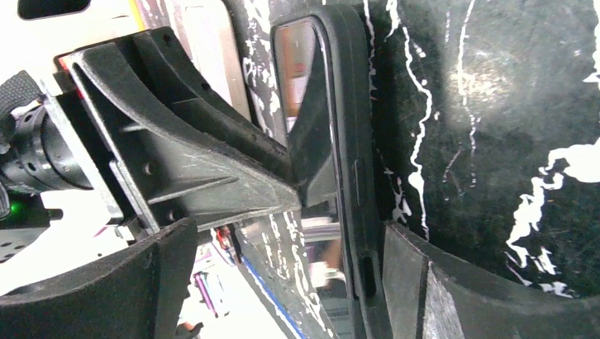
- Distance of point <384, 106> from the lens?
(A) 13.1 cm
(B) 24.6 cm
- A
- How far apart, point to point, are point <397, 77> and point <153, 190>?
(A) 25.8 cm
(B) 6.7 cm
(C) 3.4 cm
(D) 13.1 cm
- D
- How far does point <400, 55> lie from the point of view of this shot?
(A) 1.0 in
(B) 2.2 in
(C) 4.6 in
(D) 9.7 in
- C
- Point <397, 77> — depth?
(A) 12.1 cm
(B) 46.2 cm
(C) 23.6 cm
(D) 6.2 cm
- A
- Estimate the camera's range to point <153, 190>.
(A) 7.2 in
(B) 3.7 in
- A
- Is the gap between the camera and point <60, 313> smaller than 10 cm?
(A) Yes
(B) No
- A
